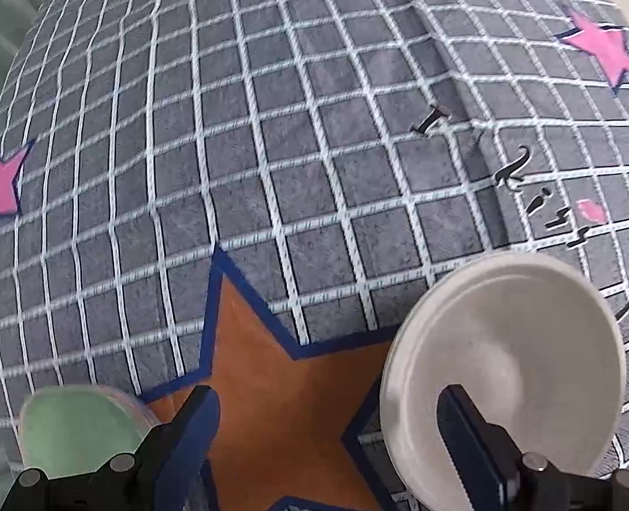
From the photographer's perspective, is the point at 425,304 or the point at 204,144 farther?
the point at 204,144

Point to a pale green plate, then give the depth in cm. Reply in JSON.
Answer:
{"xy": [78, 435], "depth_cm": 15.8}

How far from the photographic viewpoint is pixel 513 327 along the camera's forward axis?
155 millimetres

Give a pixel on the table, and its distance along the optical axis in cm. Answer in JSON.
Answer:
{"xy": [278, 137], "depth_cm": 20.1}

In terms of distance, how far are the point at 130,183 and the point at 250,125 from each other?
0.277 feet

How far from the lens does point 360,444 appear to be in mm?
166

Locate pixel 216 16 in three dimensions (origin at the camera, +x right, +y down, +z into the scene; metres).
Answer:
(-0.080, -0.194, 0.229)

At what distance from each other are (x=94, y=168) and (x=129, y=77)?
0.261 ft

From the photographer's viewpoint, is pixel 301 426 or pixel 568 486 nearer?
pixel 568 486

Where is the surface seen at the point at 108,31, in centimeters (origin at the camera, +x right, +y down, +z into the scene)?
(-19.5, -21.7, 24.1)

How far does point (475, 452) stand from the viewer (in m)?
0.072

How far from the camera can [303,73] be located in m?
0.210

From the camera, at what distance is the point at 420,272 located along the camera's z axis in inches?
7.14

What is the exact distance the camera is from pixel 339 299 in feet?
0.595

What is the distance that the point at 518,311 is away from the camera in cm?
14.9

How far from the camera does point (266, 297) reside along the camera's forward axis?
0.184 m

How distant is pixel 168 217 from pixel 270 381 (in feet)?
0.361

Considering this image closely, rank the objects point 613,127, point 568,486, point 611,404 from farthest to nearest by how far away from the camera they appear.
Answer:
point 613,127
point 611,404
point 568,486

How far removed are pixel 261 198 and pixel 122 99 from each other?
14.7cm

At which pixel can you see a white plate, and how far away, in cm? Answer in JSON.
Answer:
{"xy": [501, 378], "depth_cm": 16.0}
